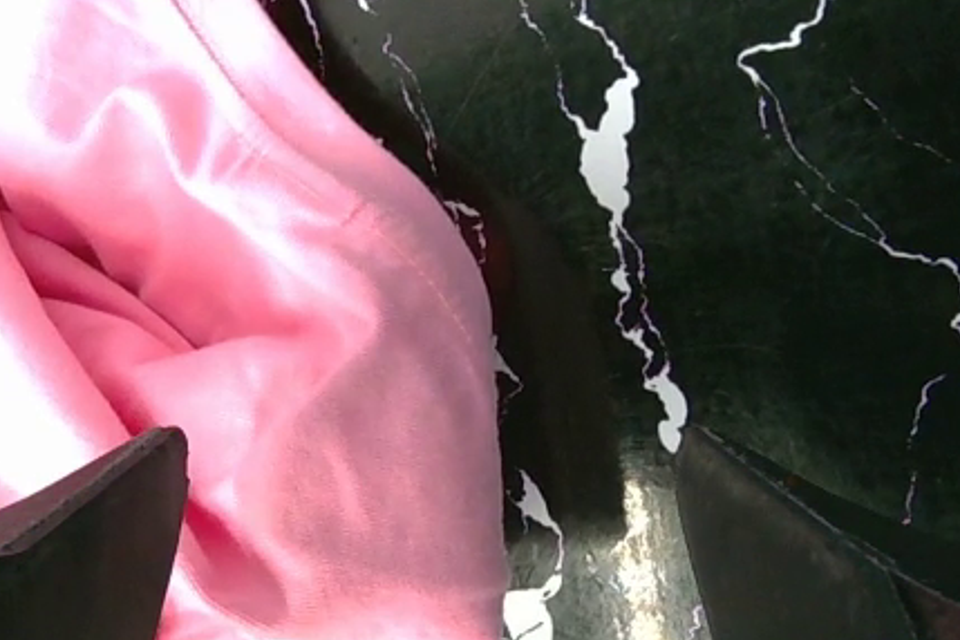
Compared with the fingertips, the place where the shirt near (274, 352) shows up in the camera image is higher.
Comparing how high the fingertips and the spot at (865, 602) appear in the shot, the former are higher.
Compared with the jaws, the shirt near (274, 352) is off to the left.
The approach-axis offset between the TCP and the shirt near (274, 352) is 2.7 cm.
